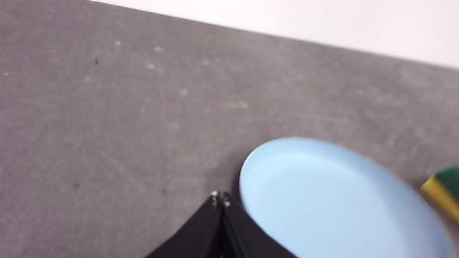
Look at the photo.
Q1. Suppose the arm on whichever side of the frame is closer handles the sponge at (441, 188). Is that the left-side arm? Answer in JSON.
A1. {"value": "no"}

Q2. Should the operator aim the camera further left or right to frame the plate at (339, 210) in the middle? Answer in JSON.
A2. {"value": "right"}

Q3. If the image is split into two equal columns numbered 0 and 1 from the left, which holds the plate at (339, 210), column 0 or column 1? Answer in JSON.
A3. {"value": "column 1"}

